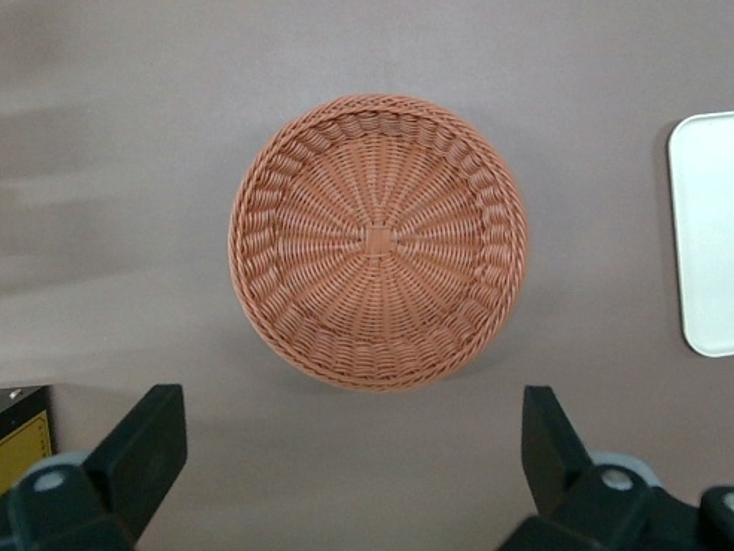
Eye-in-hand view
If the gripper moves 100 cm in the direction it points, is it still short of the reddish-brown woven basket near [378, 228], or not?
No.
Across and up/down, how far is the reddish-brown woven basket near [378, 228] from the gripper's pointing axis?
Left 0.9 cm, down 4.1 cm.
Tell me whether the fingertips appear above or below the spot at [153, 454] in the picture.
Above.
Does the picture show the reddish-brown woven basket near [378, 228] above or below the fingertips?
Above.
